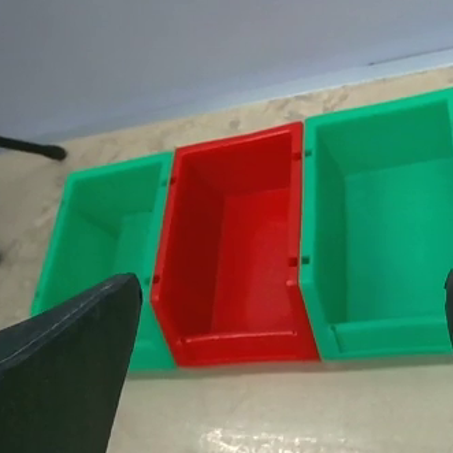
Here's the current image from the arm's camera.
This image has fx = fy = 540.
### The red bin at (226, 294): how far in front of the fingers, along the direction the hand points? (Unit: cm)
16.9

### Distance the end effector must still advance to draw even with the green plastic bin at (390, 212)? (Unit: cm)
21.0

### Could you work out how far sideways the hand has to go to line up with the green plastic bin at (390, 212)? (Unit: cm) Use signs: + is left.
-8.1

### What's the horizontal offset of the red bin at (226, 294) from the tool tip in this view? (Unit: cm) Positive means left.
+5.8

